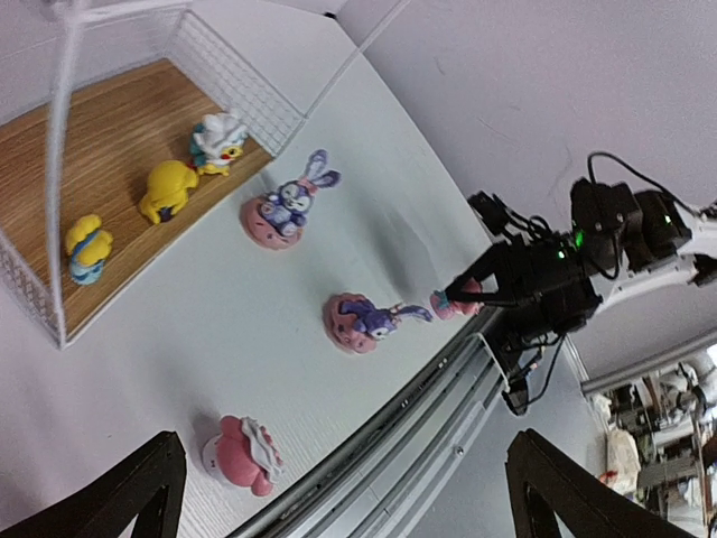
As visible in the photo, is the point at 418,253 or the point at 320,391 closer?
the point at 320,391

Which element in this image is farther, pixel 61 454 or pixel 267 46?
pixel 267 46

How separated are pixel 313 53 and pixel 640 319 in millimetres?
816

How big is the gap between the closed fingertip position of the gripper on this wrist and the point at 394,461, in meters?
0.28

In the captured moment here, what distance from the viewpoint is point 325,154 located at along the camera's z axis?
1.181ft

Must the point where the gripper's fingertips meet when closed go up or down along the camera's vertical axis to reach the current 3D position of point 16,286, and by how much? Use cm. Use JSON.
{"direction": "up", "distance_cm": 3.7}

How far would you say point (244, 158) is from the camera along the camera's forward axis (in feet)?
1.27

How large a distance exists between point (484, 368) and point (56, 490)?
49.6 cm

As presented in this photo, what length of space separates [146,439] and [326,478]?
0.15m

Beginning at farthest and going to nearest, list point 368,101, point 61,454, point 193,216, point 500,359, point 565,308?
point 368,101 → point 500,359 → point 565,308 → point 193,216 → point 61,454

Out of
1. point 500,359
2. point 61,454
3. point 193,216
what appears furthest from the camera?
point 500,359

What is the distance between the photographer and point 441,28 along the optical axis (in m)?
0.68

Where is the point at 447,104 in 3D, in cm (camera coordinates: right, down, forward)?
(20.7, -32.8, 72.7)

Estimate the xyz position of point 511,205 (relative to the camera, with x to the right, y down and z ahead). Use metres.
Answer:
(0.324, -0.114, 0.703)

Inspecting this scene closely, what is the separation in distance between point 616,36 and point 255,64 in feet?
2.07

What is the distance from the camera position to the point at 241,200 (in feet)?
1.23

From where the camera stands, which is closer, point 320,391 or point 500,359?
point 320,391

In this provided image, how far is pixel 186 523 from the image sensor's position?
0.682 ft

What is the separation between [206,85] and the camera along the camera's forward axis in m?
0.40

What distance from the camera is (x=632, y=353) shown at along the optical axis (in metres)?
0.62

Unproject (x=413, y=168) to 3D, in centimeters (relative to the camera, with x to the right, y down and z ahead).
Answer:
(11.5, -16.5, 64.4)

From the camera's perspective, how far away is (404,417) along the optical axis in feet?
1.21

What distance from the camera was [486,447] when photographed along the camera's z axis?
1.378 ft

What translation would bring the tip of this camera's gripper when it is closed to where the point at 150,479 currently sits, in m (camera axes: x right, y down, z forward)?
(-0.048, 0.000, -0.019)

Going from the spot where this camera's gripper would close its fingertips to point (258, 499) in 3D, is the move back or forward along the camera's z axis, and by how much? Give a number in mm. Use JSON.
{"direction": "forward", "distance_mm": 157}

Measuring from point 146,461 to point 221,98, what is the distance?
16.63 inches

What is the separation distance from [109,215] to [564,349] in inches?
31.46
